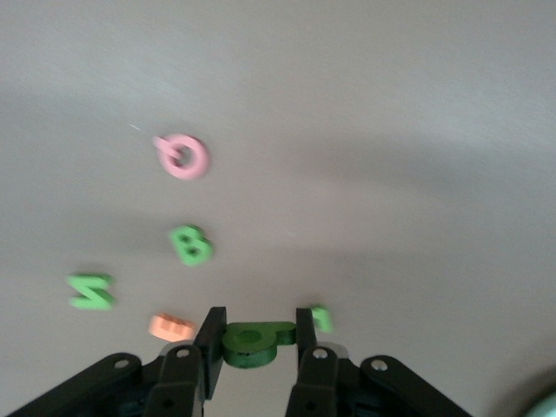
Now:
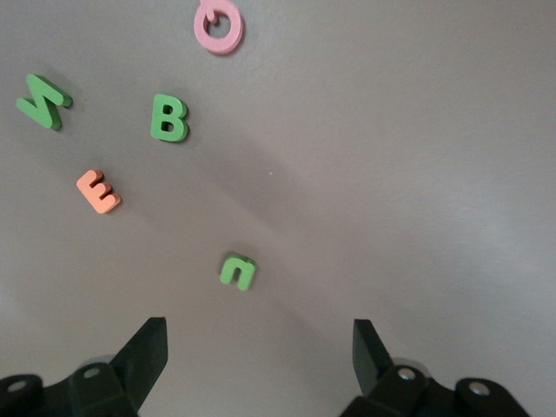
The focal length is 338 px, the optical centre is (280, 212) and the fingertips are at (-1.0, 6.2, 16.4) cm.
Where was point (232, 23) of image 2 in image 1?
[193, 148]
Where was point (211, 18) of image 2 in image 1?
[175, 155]
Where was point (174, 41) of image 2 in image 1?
[158, 187]
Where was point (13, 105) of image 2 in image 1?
[70, 307]
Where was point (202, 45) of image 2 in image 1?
[180, 177]
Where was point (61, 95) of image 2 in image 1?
[101, 278]
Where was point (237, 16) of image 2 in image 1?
[193, 141]
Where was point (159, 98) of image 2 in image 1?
[173, 233]
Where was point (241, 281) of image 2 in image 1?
[324, 327]
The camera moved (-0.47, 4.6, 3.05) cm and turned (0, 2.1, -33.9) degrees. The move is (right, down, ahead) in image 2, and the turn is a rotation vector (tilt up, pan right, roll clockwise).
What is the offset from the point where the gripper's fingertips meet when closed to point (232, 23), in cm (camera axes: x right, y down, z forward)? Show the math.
Match in image 1: (193, 148)
Lens distortion: small
Without the rotation = (193, 148) rotated by (0, -2.1, 33.9) degrees = (231, 106)
Disparity in y = 106 − 23 = 83 px
Pixels from centre = 106 − 212 = -106 px
Depth = (focal length × move down − pixels from centre × move ahead) / disparity = (338 × 4.6 − (-106) × 3.05) / 83 = (1554.8 − (-323.3)) / 83 = 1878.1 / 83 = 22.6 cm
Right of the camera ≈ -3.3 cm
Down from the camera ≈ -12.8 cm
From the fingertips = (right, down, depth) − fingertips = (-3.3, -12.8, 22.6) − (-1.0, 6.2, 16.4) = (-2.3, -19.0, 6.2) cm
Would the fingertips close on that exact spot? no
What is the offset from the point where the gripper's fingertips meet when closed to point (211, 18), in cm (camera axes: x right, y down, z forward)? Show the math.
Match in image 1: (175, 155)
Lens distortion: small
Without the rotation = (175, 155) rotated by (0, -2.1, 33.9) degrees = (212, 102)
Disparity in y = 102 − 18 = 84 px
Pixels from centre = 102 − 212 = -110 px
Depth = (focal length × move down − pixels from centre × move ahead) / disparity = (338 × 4.6 − (-110) × 3.05) / 84 = (1554.8 − (-335.5)) / 84 = 1890.3 / 84 = 22.5 cm
Right of the camera = (x − centre x) × depth / focal length = (211 − 280) × 22.5 / 338 = -4.6 cm
Down from the camera = (y − centre y) × depth / focal length = (18 − 212) × 22.5 / 338 = -12.9 cm
From the fingertips = (right, down, depth) − fingertips = (-4.6, -12.9, 22.5) − (-1.0, 6.2, 16.4) = (-3.6, -19.1, 6.1) cm
Would the fingertips close on that exact spot? no
